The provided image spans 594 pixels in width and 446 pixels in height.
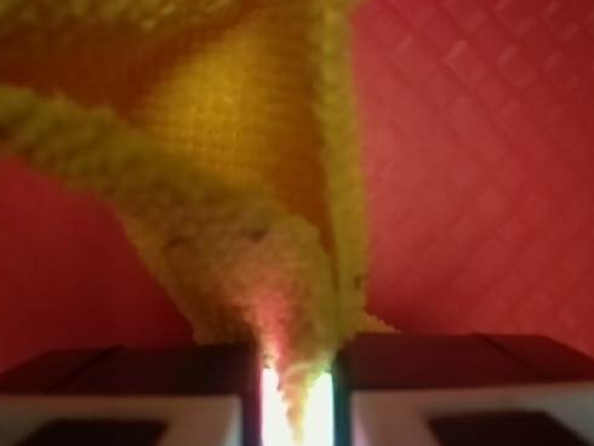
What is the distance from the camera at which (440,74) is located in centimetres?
8.9

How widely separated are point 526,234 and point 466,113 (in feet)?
0.107

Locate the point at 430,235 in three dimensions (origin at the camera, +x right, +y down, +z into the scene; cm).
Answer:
(3.0, 0.3, 9.2)

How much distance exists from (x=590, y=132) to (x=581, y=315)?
0.046 meters

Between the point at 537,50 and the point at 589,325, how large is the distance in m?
0.070

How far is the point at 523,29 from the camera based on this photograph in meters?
0.091

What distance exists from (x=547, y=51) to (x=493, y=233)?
45 mm

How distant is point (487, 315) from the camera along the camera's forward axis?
0.095 meters

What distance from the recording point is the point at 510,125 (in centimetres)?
9.3

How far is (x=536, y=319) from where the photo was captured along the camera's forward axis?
9.8cm

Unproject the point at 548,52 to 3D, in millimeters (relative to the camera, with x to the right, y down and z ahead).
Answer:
(60, -40, 93)

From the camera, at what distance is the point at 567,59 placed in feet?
0.307

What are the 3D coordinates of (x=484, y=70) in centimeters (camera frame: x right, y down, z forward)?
(4.3, -3.5, 9.1)

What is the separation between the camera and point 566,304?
0.323 ft

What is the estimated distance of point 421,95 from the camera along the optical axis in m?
0.089

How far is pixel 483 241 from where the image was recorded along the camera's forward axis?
94 millimetres

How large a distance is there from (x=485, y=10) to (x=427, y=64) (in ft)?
0.065
